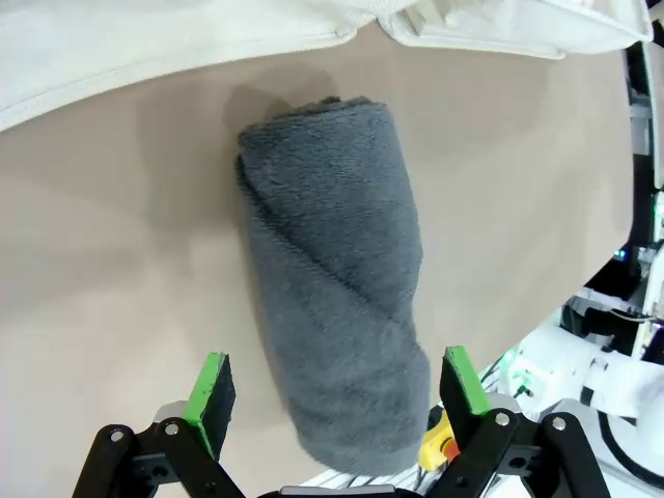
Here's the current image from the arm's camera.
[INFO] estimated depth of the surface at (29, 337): 16.0 centimeters
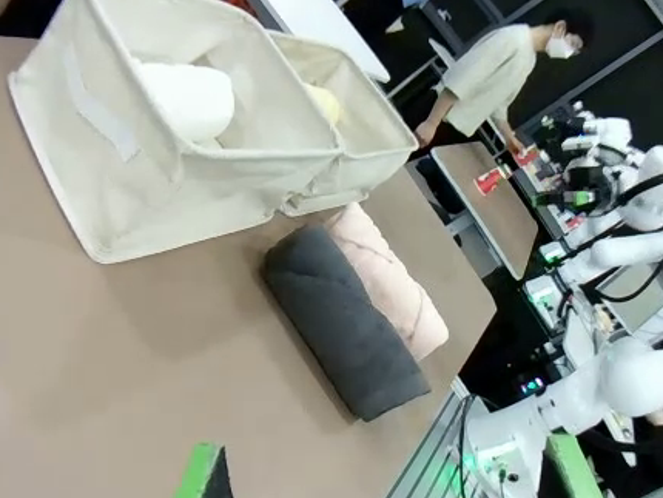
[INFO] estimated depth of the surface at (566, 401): 93.4 centimeters
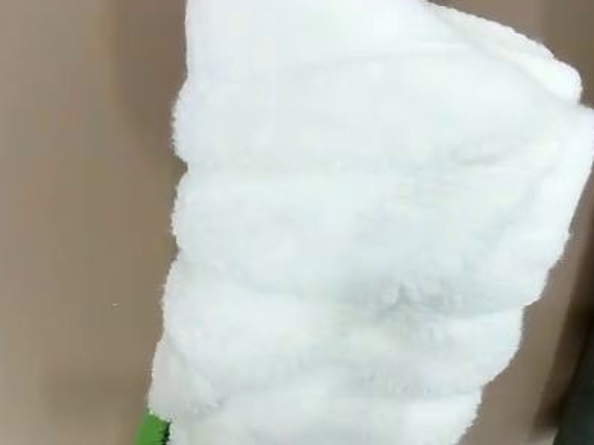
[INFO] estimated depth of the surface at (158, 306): 16.0 centimeters
